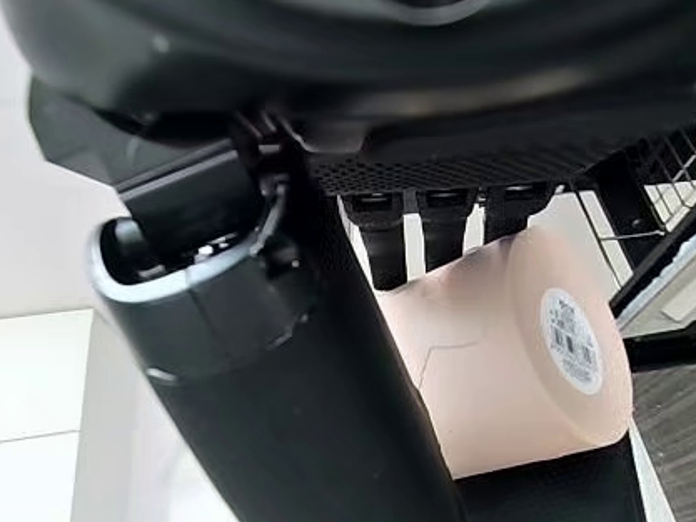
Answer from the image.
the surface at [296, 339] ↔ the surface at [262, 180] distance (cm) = 2.3
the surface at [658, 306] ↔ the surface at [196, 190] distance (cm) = 42.4
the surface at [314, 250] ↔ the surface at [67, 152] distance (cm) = 3.4
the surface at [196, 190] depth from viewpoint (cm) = 6.9
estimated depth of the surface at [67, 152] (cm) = 6.9
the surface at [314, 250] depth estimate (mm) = 76
